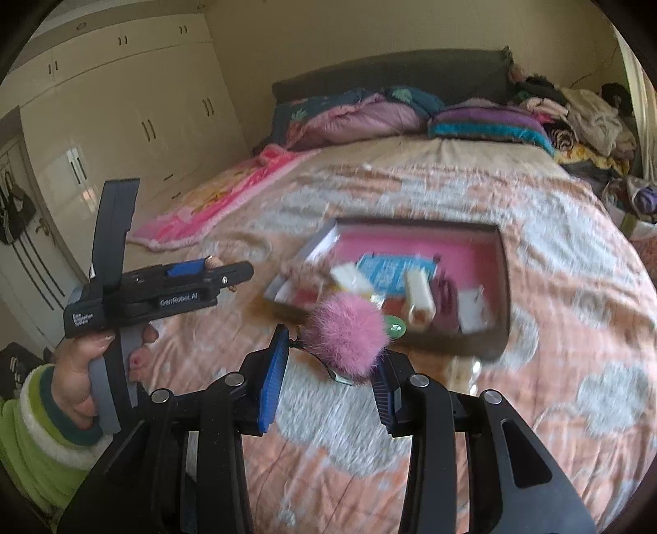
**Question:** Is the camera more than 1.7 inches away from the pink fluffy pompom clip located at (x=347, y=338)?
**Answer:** Yes.

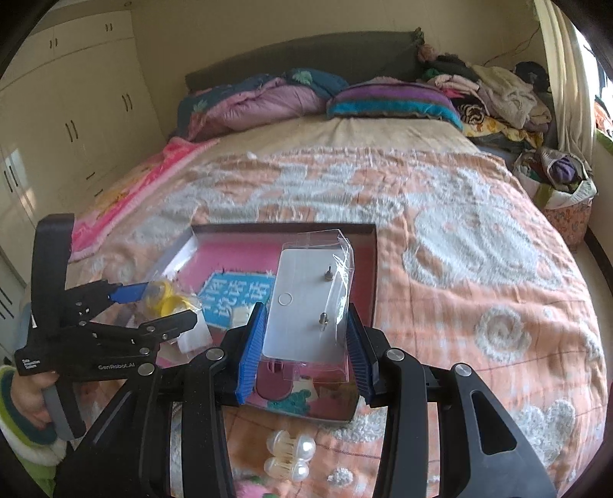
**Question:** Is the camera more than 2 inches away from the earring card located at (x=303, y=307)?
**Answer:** Yes.

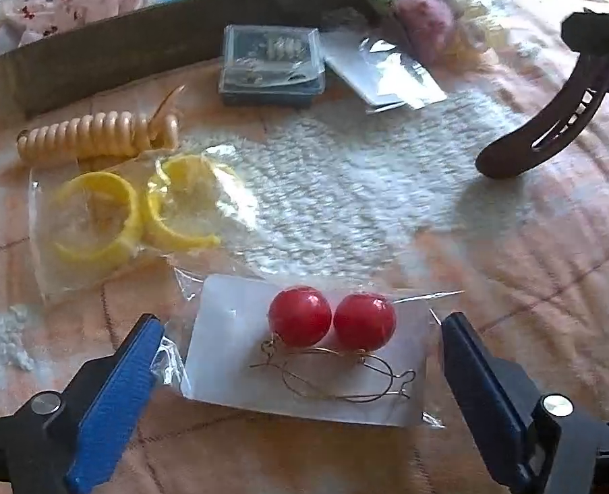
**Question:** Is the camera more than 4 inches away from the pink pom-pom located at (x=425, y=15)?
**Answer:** Yes.

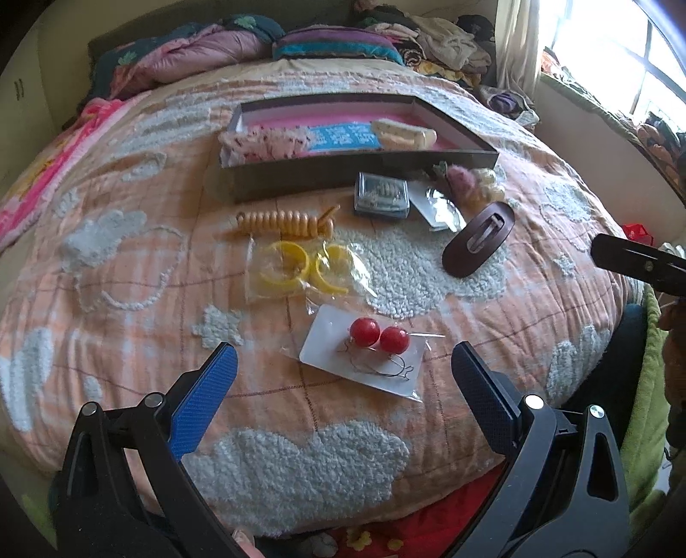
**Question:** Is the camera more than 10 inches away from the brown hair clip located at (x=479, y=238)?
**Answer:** No.

